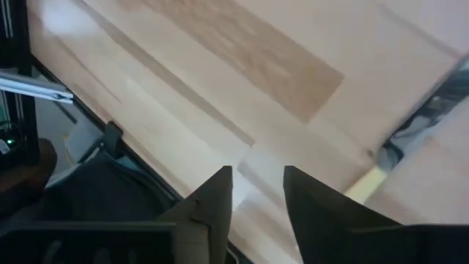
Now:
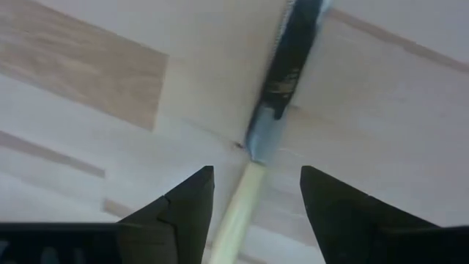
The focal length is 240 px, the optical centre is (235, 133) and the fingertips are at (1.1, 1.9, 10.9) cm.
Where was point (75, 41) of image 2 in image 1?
[284, 54]
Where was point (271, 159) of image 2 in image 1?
[396, 169]
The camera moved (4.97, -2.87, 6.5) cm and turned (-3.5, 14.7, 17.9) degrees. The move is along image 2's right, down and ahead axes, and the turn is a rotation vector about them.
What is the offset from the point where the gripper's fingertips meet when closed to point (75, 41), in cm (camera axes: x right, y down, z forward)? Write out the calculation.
In image 1: (284, 54)
Lens distortion: small
Corrected for the turn = (284, 54) rotated by (3.5, -14.7, -17.9) degrees = (194, 36)
Disparity in x = 194 - 75 = 119 px
Pixels from centre = 194 - 235 = -41 px
Depth = (focal length * move right - pixels from centre * move ahead) / disparity = (240 * 4.97 - (-41) * 6.5) / 119 = (1192.8 - (-266.5)) / 119 = 1459.3 / 119 = 12.3 cm
Right of the camera = (x - centre x) * depth / focal length = (75 - 235) * 12.3 / 240 = -8.2 cm
Down from the camera = (y - centre y) * depth / focal length = (41 - 133) * 12.3 / 240 = -4.7 cm
From the fingertips = (right, down, depth) - fingertips = (-8.2, -4.7, 12.3) - (1.1, 1.9, 10.9) = (-9.3, -6.6, 1.4) cm
Between the fingers? no
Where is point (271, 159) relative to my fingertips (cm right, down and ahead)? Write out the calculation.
In image 1: (396, 169)
Lens distortion: small
Corrected for the turn = (396, 169) rotated by (3.5, -14.7, -17.9) degrees = (320, 115)
Disparity in x = 320 - 271 = 49 px
Pixels from centre = 320 - 235 = 85 px
Depth = (focal length * move right - pixels from centre * move ahead) / disparity = (240 * 4.97 - 85 * 6.5) / 49 = (1192.8 - 552.5) / 49 = 640.3 / 49 = 13.1 cm
Right of the camera = (x - centre x) * depth / focal length = (271 - 235) * 13.1 / 240 = 2.0 cm
Down from the camera = (y - centre y) * depth / focal length = (159 - 133) * 13.1 / 240 = 1.4 cm
From the fingertips = (right, down, depth) - fingertips = (2.0, 1.4, 13.1) - (1.1, 1.9, 10.9) = (0.9, -0.5, 2.2) cm
Between the fingers? no
